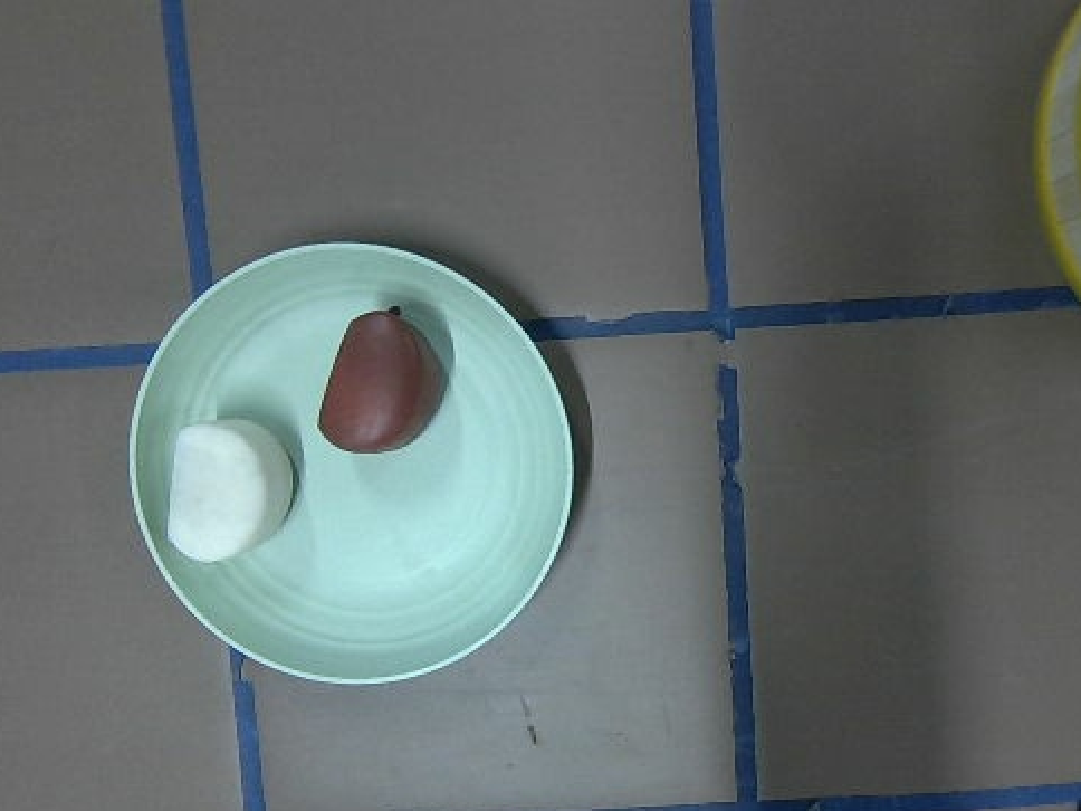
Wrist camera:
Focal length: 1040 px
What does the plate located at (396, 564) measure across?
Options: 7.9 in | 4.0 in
7.9 in
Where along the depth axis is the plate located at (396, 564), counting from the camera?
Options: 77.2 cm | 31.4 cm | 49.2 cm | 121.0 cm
49.2 cm
